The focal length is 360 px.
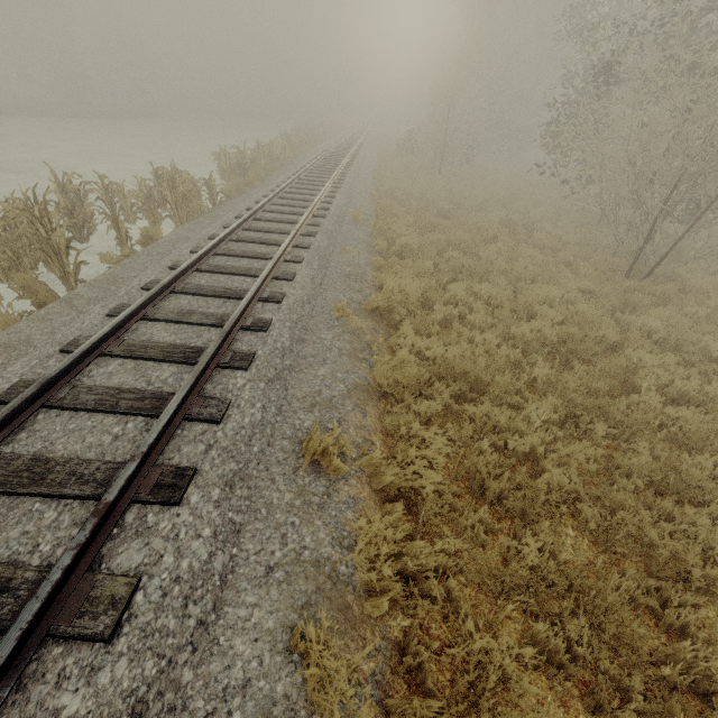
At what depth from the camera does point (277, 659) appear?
2496 mm

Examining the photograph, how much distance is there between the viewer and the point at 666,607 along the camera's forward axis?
3354 mm

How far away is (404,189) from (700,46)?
10961 millimetres

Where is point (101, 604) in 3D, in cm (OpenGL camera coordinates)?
(-179, -170, -250)

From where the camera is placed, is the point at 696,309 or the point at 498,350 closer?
the point at 498,350

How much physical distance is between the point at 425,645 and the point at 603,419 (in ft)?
12.8

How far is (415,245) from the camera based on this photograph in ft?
34.1

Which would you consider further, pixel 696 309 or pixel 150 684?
pixel 696 309

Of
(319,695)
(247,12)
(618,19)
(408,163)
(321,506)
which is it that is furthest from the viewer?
(247,12)

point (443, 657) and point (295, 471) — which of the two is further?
point (295, 471)

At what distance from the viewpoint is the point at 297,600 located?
9.19ft

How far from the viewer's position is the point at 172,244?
8.80 meters

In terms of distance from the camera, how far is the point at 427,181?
19922 millimetres

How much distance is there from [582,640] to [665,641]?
1.03 metres

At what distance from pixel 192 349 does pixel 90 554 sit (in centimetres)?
280

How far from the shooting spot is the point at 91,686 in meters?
2.20

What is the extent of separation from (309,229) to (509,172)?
958 inches

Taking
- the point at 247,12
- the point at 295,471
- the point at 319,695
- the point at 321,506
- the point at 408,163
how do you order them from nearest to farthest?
1. the point at 319,695
2. the point at 321,506
3. the point at 295,471
4. the point at 408,163
5. the point at 247,12

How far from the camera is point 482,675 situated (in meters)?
2.78

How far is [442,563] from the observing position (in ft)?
11.0

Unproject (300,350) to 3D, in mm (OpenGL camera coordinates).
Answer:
(-909, 130, -5539)

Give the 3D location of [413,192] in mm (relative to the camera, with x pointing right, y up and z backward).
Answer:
(2598, 7954, -17141)
